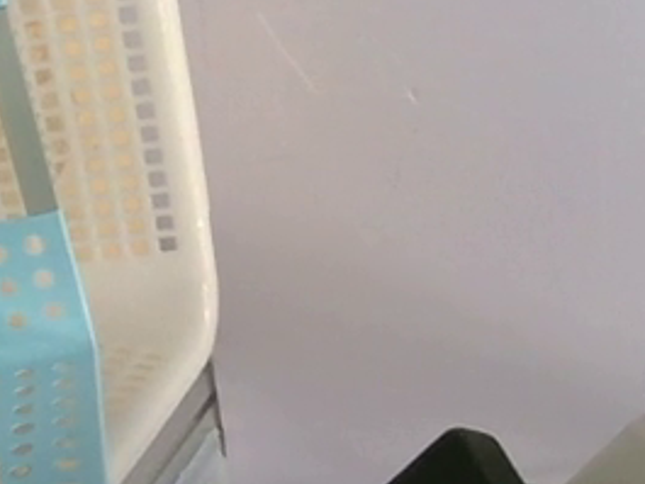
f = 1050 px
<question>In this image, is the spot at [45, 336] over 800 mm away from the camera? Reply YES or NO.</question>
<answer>NO</answer>
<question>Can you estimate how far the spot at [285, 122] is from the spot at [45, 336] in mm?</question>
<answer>~315 mm</answer>
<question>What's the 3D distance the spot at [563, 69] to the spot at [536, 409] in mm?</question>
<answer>~221 mm</answer>
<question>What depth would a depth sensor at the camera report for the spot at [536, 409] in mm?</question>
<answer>~704 mm</answer>
